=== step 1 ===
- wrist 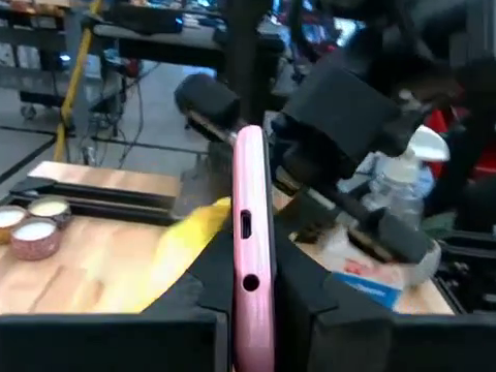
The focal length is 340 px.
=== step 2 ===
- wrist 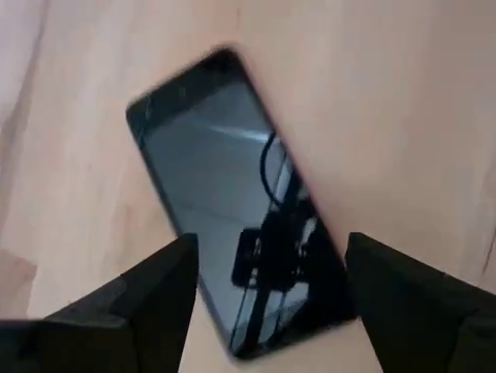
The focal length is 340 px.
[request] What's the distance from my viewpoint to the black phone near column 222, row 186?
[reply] I'd say 18.0 centimetres.
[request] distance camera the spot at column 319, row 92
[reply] Looks like 17.2 centimetres.
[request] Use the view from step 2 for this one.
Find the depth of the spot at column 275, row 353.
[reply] Approximately 16.9 centimetres.
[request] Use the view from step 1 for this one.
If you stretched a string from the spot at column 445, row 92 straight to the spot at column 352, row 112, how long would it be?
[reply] It's about 5.7 centimetres.
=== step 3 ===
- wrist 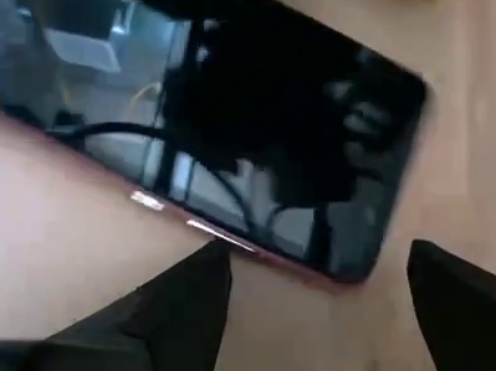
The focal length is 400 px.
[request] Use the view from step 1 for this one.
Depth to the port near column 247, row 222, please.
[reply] I'd say 8.7 centimetres.
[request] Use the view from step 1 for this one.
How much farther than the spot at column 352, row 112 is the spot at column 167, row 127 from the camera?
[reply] by 290.8 centimetres
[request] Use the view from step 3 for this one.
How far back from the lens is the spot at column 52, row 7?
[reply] The camera is 11.0 centimetres from the spot at column 52, row 7.
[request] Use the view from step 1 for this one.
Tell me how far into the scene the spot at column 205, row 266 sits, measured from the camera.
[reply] 7.7 centimetres.
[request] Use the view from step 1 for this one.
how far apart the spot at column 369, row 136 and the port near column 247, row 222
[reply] 13.5 centimetres or so.
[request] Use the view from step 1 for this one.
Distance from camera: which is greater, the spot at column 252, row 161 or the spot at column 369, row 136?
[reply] the spot at column 369, row 136
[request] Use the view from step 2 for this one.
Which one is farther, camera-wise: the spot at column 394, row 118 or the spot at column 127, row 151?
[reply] The spot at column 127, row 151, I'd say.
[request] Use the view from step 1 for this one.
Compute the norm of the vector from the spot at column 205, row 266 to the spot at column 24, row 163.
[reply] Looks like 279.1 centimetres.
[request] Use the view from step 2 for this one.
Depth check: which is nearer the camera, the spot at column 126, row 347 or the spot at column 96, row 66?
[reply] I'd say the spot at column 126, row 347.
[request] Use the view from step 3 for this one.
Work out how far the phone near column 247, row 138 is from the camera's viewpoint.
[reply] It's roughly 10.8 centimetres from the lens.
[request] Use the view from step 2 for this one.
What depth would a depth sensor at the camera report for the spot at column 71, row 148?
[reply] It's roughly 20.5 centimetres from the lens.
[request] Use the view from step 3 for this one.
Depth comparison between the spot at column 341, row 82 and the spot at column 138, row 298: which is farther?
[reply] The spot at column 341, row 82 is more distant.
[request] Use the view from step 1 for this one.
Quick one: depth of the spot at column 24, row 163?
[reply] 232.7 centimetres or so.
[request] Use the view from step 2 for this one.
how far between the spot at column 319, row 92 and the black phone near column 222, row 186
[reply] I'd say 7.0 centimetres.
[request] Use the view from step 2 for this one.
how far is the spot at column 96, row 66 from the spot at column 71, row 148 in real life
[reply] roughly 5.3 centimetres
